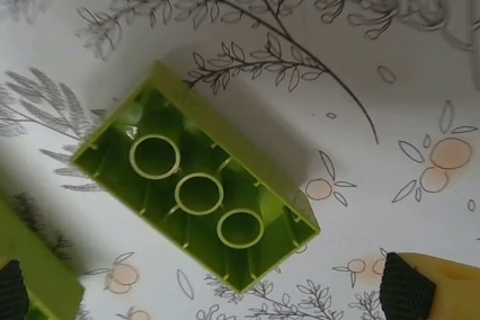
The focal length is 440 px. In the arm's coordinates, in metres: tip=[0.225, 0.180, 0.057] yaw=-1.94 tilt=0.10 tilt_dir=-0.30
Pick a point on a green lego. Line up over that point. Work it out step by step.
Green lego: at (170, 159)
Spot straight below the gripper: (202, 206)
Error right in the image ≈ -0.009 m
Error up in the image ≈ 0.012 m
Image right, in the arm's axes = (cos(yaw), sin(yaw)) = (cos(-1.94), sin(-1.94)) = (-0.361, -0.933)
Image up, in the arm's axes = (-sin(yaw), cos(yaw)) = (0.933, -0.361)
Move = error right * image right + error up * image up = -0.009 * (-0.361, -0.933) + 0.012 * (0.933, -0.361) = (0.014, 0.004) m
Target = tip + move = (0.225, 0.180) + (0.014, 0.004) = (0.239, 0.184) m
Distance to move = sqrt(0.014^2 + 0.004^2) = 0.015 m
Lined up before the move (within 0.02 m)? 0.015 < 0.02, so yes
